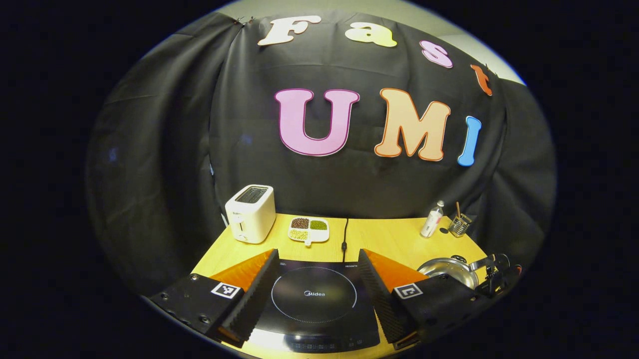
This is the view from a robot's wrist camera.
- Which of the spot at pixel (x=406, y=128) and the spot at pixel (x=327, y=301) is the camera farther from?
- The spot at pixel (x=406, y=128), I'd say.
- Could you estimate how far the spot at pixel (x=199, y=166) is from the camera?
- Maybe 61.6 centimeters.
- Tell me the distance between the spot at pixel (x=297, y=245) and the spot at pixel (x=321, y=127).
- It comes to 49.3 centimeters.
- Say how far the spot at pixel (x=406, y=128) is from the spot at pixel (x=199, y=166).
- Roughly 93.5 centimeters.
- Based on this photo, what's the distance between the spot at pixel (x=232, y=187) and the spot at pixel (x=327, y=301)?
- Estimated: 66.9 centimeters.
